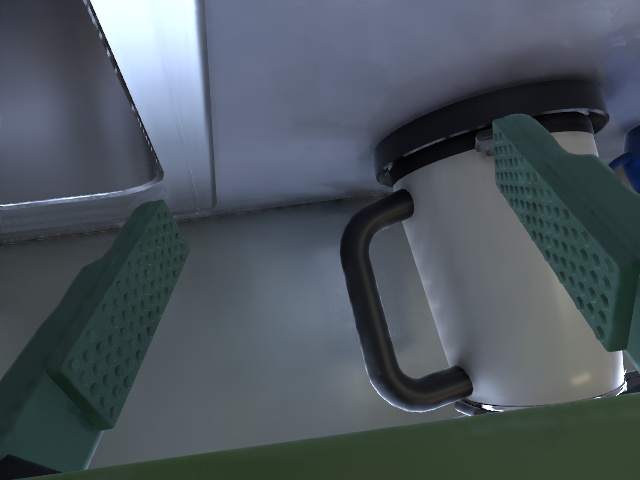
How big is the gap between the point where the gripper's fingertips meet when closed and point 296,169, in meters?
0.254

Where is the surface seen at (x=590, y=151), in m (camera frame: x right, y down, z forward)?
(0.188, -0.061, 0.313)

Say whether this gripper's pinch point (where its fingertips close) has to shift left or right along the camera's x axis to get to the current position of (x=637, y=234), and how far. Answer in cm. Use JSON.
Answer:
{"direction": "right", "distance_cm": 5.2}

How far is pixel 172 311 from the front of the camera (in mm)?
495

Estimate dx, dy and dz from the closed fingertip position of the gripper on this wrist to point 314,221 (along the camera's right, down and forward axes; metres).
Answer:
(-0.009, -0.007, 0.399)

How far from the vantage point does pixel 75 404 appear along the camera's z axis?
9.7 cm

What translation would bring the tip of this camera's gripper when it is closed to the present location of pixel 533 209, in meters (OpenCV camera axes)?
(0.049, 0.008, -0.037)

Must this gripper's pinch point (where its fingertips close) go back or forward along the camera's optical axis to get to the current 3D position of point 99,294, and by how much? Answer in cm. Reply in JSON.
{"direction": "back", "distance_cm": 3.6}

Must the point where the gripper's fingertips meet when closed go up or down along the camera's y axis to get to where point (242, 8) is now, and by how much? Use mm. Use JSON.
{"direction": "up", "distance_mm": 72}

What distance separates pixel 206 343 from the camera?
497 millimetres

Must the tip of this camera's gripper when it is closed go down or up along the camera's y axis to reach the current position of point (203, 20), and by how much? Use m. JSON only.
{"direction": "up", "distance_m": 0.067}

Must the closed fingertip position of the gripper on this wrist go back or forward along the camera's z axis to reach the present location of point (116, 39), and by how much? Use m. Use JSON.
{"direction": "forward", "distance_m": 0.025}

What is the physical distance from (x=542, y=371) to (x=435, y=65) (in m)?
0.207

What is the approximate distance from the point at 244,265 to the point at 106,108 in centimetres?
22.1

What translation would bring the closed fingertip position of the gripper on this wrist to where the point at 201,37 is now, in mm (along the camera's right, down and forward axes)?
(-49, -64, 32)

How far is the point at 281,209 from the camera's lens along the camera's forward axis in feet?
1.767

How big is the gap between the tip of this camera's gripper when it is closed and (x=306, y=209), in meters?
0.400

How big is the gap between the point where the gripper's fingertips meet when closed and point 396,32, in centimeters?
10.4

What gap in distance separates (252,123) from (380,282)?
320 mm

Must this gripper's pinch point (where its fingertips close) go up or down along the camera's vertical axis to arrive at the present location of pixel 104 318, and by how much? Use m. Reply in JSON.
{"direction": "down", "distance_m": 0.034}
